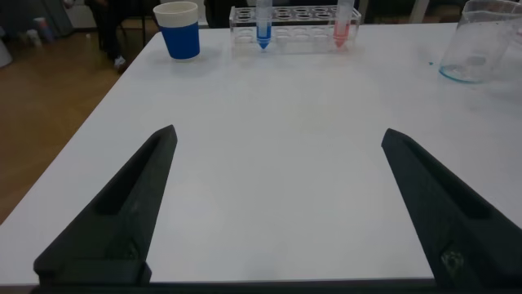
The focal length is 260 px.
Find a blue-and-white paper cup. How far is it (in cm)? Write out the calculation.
Location: (173, 24)
Endpoints: (161, 31), (197, 30)
Size in pixels = sqrt((197 - 161)**2 + (31 - 30)**2) = 36 px
Real size ~ 6.4 cm
Distance = focal length * real size / size in pixels = 260 * 6.4 / 36 = 46.2 cm
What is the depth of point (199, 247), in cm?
23.2
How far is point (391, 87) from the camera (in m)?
0.419
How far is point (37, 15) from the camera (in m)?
2.492
